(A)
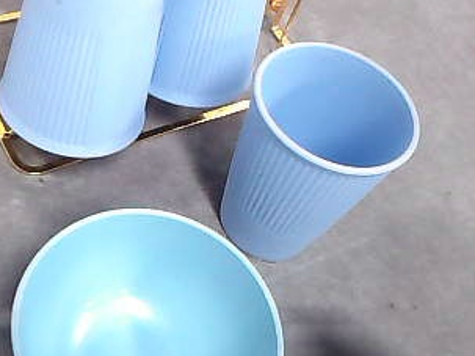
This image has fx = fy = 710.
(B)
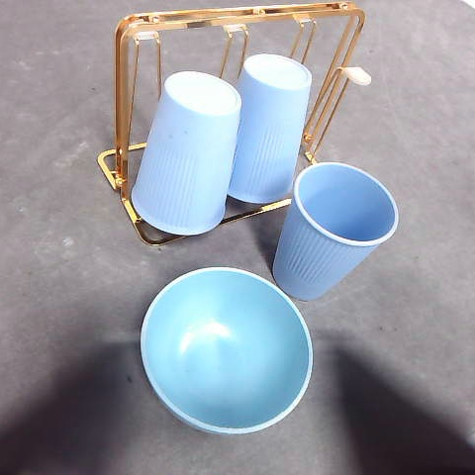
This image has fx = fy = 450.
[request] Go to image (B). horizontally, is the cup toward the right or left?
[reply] Right.
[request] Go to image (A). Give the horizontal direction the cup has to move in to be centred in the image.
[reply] Left.
